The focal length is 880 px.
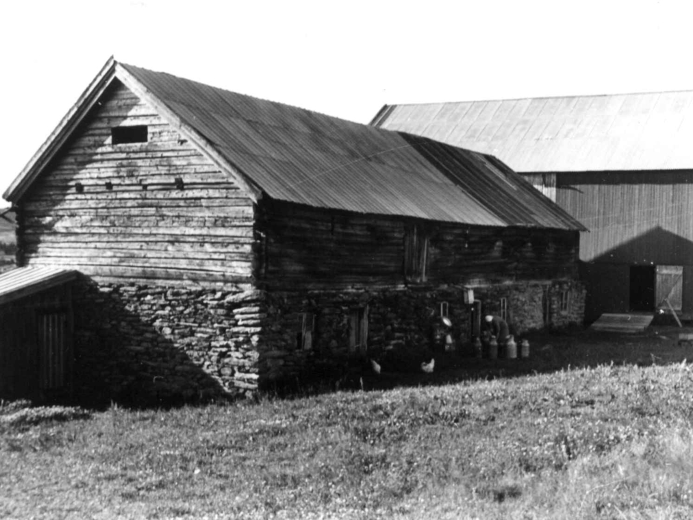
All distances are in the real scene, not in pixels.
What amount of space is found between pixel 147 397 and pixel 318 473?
805cm

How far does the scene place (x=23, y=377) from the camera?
18.9 metres

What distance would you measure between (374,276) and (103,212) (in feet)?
21.6

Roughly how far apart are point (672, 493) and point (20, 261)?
1670cm

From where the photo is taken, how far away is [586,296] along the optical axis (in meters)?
36.5

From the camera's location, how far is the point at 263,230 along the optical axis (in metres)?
18.2

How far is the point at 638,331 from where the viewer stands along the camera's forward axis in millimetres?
32863

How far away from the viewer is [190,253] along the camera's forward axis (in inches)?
744

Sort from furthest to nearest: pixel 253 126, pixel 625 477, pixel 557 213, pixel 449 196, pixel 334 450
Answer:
pixel 557 213 > pixel 449 196 > pixel 253 126 > pixel 334 450 > pixel 625 477

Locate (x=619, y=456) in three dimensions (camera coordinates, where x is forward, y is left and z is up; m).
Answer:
(11.65, -3.64, -2.62)

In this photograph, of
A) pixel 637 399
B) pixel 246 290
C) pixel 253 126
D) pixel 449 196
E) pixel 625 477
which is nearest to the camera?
pixel 625 477

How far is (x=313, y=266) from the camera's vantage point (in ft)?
64.1

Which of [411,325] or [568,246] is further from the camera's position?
[568,246]

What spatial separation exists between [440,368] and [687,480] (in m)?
11.0

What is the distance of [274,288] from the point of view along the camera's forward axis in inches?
725

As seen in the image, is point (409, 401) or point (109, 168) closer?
point (409, 401)

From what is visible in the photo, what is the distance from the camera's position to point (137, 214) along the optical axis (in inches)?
779

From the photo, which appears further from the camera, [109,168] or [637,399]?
[109,168]

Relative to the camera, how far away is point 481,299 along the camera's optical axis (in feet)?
86.8

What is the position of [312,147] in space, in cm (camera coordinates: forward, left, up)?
(2272, 87, 290)

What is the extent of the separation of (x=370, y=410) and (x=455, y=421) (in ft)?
5.24

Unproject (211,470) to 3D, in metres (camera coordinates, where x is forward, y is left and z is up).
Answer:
(12.00, 1.84, -2.86)

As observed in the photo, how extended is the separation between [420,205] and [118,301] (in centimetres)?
830
